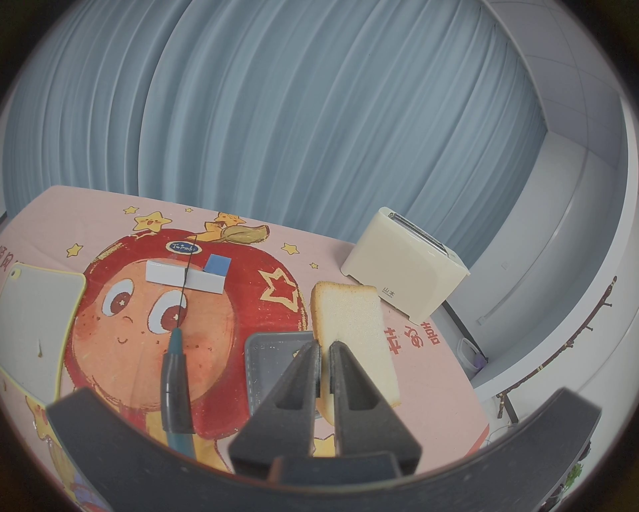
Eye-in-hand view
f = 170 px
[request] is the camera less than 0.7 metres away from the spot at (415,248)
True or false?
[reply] true
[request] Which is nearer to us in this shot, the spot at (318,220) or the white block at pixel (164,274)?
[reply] white block at pixel (164,274)
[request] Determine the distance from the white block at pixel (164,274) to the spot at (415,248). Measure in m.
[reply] 0.409
